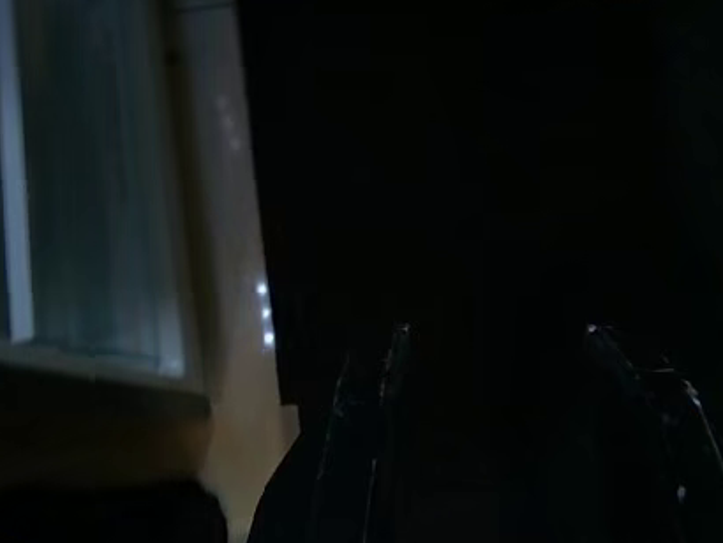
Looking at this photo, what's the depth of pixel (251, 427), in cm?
62.6 cm
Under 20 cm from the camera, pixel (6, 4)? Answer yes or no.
No
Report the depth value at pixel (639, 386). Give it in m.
0.081 m
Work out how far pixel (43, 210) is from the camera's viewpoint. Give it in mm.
464 mm
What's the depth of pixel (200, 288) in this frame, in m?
0.680 m
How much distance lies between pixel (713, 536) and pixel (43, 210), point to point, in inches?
18.3 in
